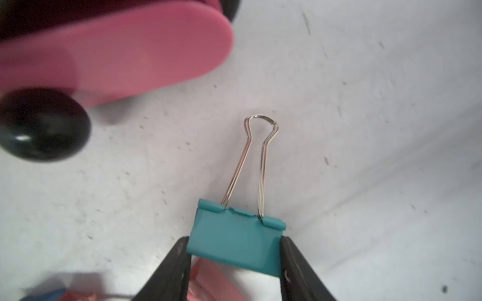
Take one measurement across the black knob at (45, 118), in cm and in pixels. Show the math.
Real span ≈ 2.7 cm
Edges: (45, 88), (45, 161)
Span in pixels = 161 − 88 = 73 px
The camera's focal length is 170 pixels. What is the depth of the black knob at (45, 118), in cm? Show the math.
Distance = focal length × real span / span in pixels = 170 × 2.7 / 73 = 6.3 cm
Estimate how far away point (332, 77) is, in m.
0.11
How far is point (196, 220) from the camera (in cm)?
8.6
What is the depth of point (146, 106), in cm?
10.4
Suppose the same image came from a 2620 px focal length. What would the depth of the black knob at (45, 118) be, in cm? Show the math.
Distance = focal length × real span / span in pixels = 2620 × 2.7 / 73 = 96.9 cm
